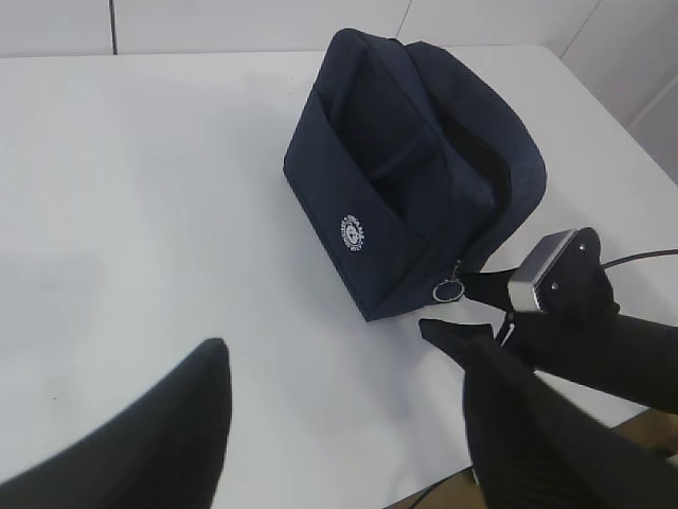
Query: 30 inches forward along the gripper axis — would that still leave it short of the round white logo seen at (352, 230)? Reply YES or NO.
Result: NO
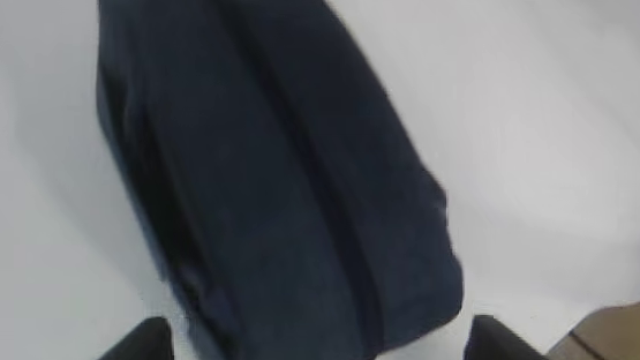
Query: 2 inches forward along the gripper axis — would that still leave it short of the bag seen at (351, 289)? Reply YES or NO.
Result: YES
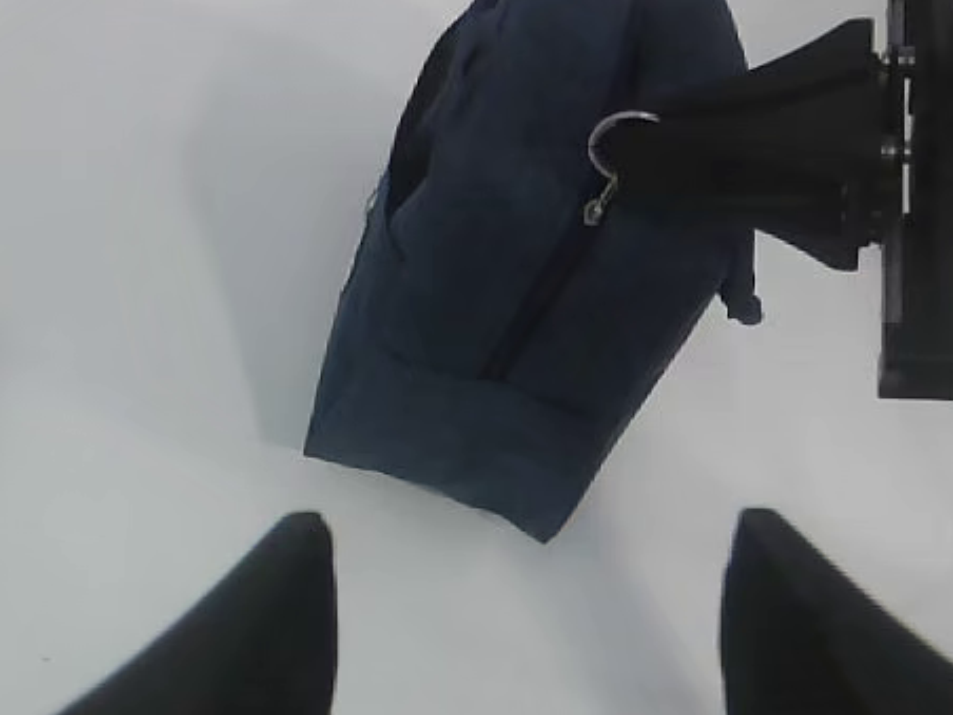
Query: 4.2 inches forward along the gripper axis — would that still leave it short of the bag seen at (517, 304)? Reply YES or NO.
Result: YES
